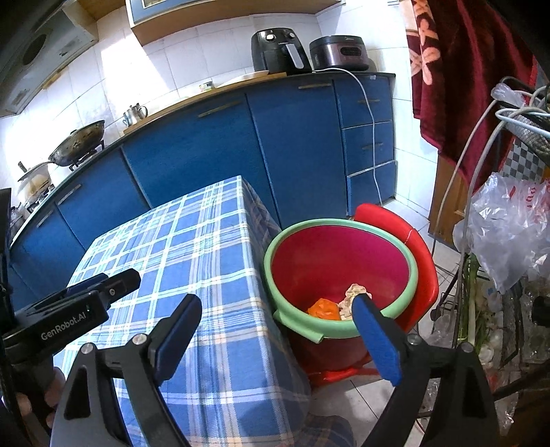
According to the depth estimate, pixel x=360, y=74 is 26.0 inches from the camera.
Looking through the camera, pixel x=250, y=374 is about 6.5 inches away.
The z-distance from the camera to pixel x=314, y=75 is 24.7 inches.
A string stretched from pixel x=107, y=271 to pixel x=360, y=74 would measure 44.5 inches.
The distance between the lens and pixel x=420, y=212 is 40.6 inches.
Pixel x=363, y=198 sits 42.0 inches from the camera.
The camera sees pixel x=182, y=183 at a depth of 27.0 inches.
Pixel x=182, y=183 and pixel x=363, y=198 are 35.4 inches apart.
